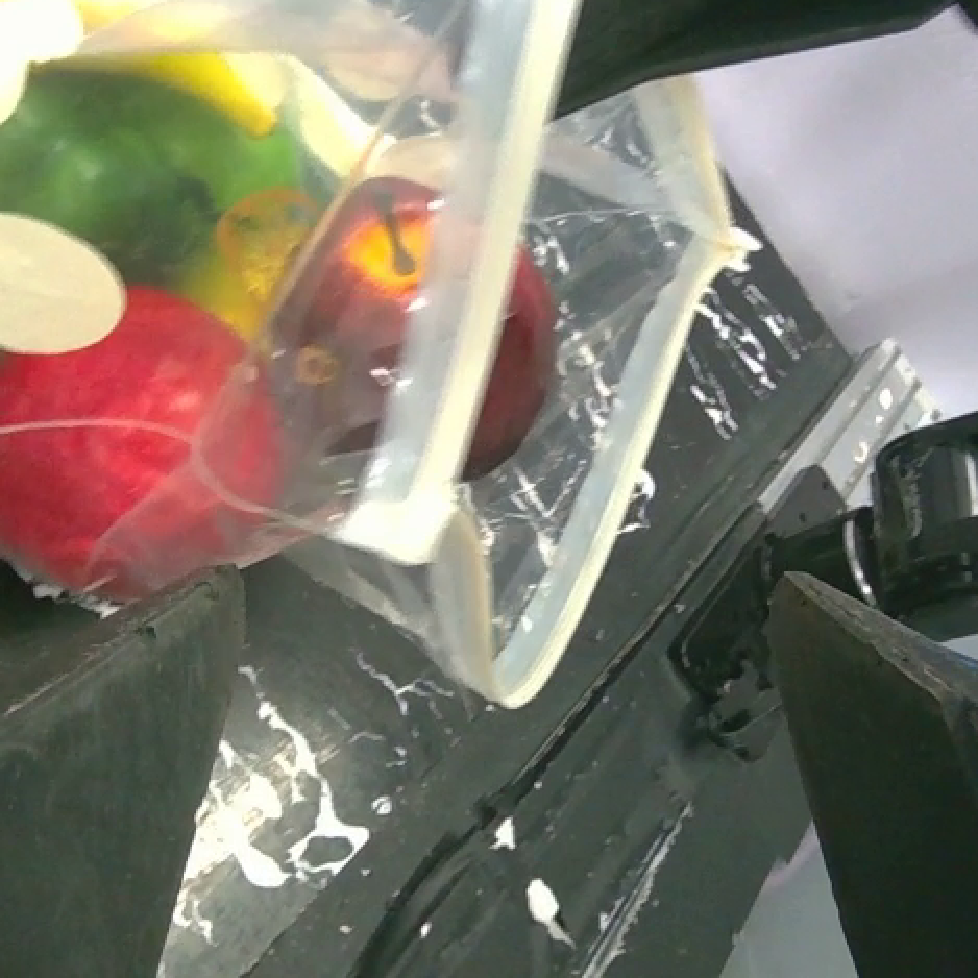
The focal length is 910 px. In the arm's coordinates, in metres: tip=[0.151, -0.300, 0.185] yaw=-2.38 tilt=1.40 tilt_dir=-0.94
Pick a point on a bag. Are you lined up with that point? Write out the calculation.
Bag: pixel (161, 288)
Going straight down, the gripper lands at: (156, 754)
Error right in the picture ≈ -0.059 m
Error up in the picture ≈ 0.048 m
Picture right, in the arm's axes = (cos(yaw), sin(yaw)) = (cos(-2.38), sin(-2.38)) = (-0.724, -0.690)
Picture up, in the arm's axes = (-sin(yaw), cos(yaw)) = (0.690, -0.724)
Move = error right · picture right + error up · picture up = -0.059 · (-0.724, -0.690) + 0.048 · (0.690, -0.724) = (0.076, 0.006) m
Goal = tip + move = (0.151, -0.300) + (0.076, 0.006) = (0.227, -0.294) m
Length of the move = √(0.076² + 0.006²) = 0.076 m
Lined up (within 0.02 m)? 0.076 ≥ 0.02, so no
